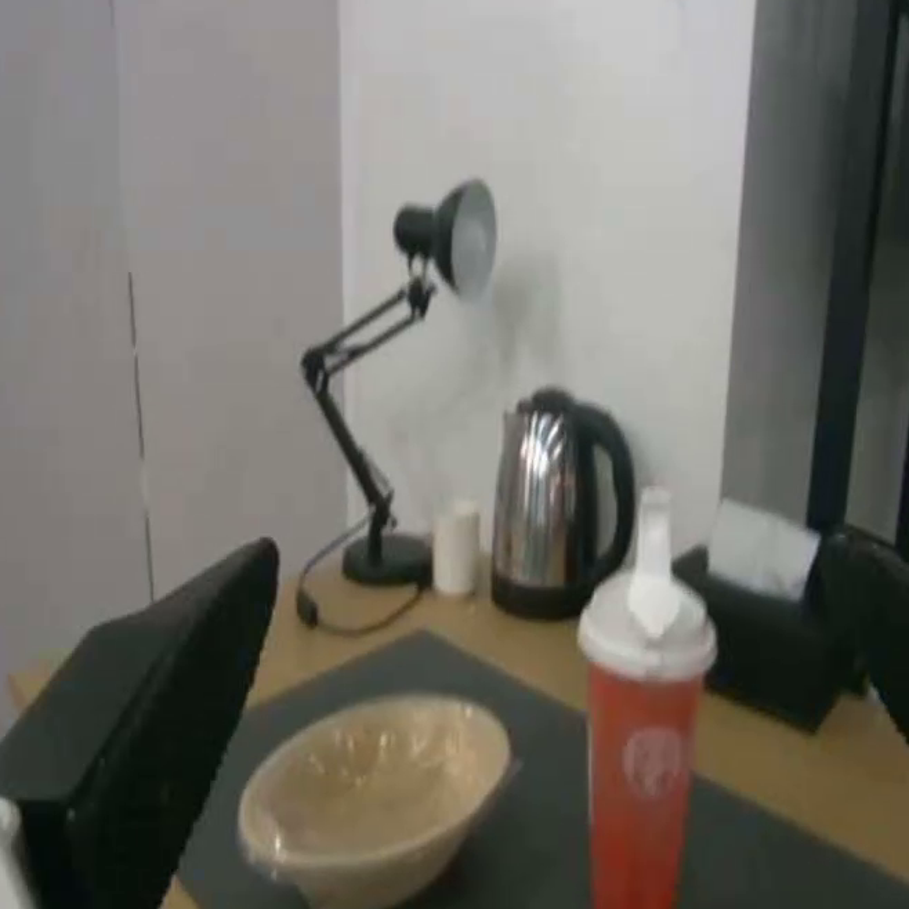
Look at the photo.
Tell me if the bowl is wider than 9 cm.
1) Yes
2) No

1) Yes

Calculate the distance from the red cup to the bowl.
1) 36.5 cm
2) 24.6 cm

2) 24.6 cm

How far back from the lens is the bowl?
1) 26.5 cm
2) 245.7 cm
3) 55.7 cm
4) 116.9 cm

3) 55.7 cm

